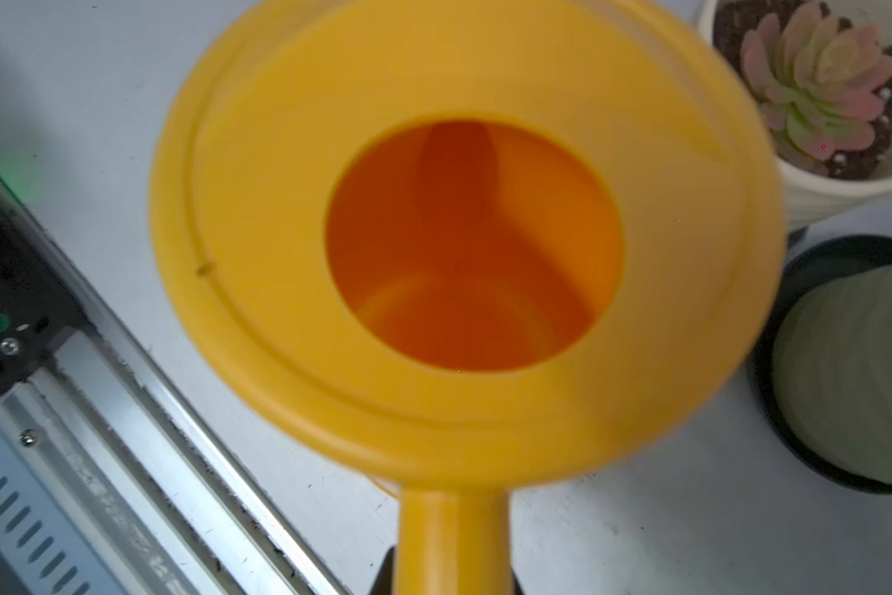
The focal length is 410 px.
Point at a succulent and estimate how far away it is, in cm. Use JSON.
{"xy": [814, 69], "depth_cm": 16.0}
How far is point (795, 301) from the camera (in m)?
0.232
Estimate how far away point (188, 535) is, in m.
0.248
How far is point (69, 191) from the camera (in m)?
0.262
